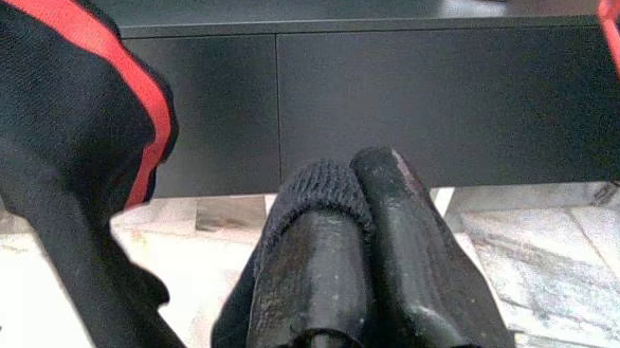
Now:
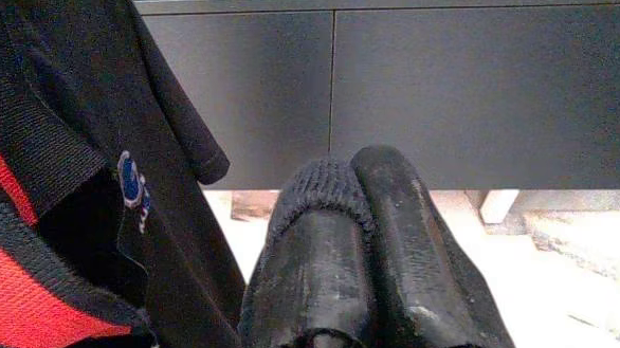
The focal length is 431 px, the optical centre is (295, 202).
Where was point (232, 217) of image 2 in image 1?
[197, 228]
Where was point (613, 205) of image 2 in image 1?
[536, 203]
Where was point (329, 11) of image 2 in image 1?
[271, 34]
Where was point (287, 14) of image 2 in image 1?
[236, 39]
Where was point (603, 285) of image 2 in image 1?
[530, 271]
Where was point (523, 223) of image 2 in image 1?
[460, 222]
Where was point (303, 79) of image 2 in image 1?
[253, 95]
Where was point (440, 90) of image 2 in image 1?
[373, 102]
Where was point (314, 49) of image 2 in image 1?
[262, 68]
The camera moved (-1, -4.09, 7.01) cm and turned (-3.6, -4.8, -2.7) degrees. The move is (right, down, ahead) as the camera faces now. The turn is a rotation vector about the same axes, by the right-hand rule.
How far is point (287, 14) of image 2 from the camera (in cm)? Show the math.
Same point in image 1: (236, 39)
Lens distortion: small
With the camera's turn undone = (236, 39) rotated by (3.6, 4.8, 2.7) degrees = (280, 7)
Disparity in x = 280 - 287 = -7 px, too small to triangulate
Estimated depth ≈ 50.8 cm
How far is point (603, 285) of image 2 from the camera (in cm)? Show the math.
Same point in image 1: (530, 271)
Lens distortion: small
With the camera's turn undone = (530, 271) rotated by (3.6, 4.8, 2.7) degrees = (574, 259)
Disparity in x = 574 - 603 = -29 px
Pixels from centre = 574 - 295 = 279 px
Depth = (focal length · move right - pixels from centre · move ahead) / disparity = (431 · (-1) - 279 · 7.01) / (-29) = (-431 - 1955.79) / (-29) = -2386.79 / (-29) = 82.3 cm
